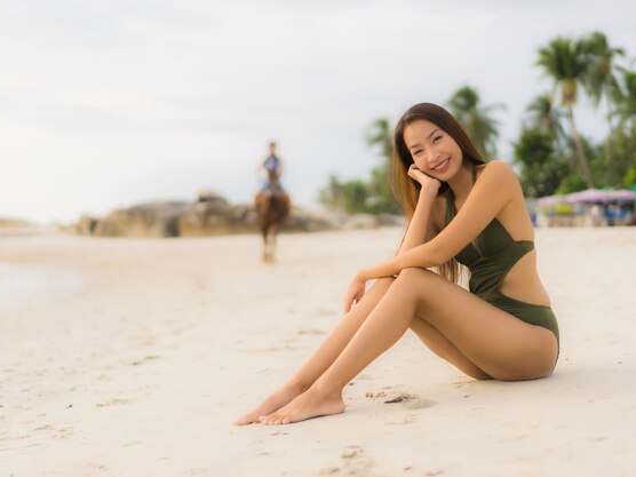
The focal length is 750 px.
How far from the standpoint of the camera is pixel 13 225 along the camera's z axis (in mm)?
35267

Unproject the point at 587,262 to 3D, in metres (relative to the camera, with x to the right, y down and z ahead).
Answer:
(3.28, 0.29, 9.21)

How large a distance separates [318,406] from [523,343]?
2.90 ft

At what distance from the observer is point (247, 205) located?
27.3 metres

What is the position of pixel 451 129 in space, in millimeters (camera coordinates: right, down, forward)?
(600, -489, 3399)

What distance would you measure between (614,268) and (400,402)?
18.6 ft

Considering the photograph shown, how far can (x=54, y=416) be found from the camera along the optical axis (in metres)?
3.85

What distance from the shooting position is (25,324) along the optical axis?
8.21 metres

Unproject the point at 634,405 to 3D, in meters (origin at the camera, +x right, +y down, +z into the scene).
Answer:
(1.12, 0.59, 2.68)

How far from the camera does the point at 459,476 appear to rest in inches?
86.4

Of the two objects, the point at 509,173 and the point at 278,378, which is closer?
the point at 509,173

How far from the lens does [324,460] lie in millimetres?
2469

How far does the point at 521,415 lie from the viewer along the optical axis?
269 centimetres

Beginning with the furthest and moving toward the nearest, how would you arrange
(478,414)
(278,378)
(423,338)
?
(278,378) > (423,338) > (478,414)

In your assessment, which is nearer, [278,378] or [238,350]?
[278,378]

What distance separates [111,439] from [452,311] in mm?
1537

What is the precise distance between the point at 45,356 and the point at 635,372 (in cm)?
459

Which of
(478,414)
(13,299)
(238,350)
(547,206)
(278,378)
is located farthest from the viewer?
(547,206)

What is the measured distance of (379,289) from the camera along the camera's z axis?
10.7ft

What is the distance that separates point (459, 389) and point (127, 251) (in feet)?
56.7

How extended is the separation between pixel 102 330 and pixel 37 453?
4.49 m

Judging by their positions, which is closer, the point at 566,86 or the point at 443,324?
the point at 443,324

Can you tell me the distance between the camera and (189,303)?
931 cm
